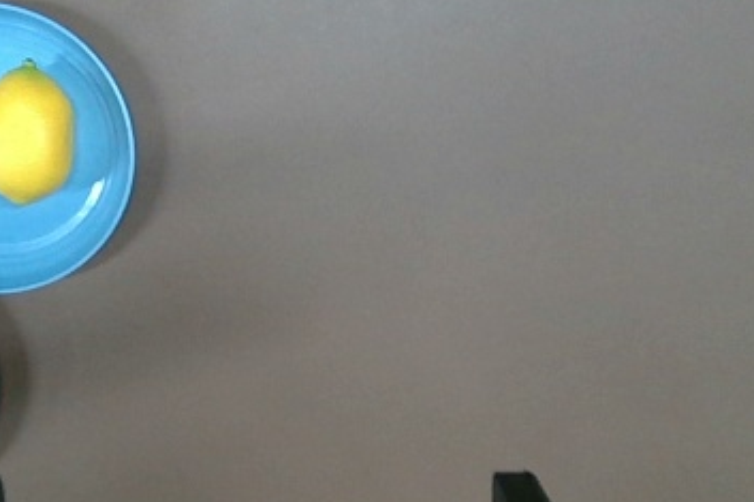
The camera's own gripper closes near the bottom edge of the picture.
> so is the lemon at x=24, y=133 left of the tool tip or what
Yes
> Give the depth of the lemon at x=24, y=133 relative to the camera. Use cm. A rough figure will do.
51cm
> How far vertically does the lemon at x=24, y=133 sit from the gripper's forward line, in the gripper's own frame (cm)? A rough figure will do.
5cm up
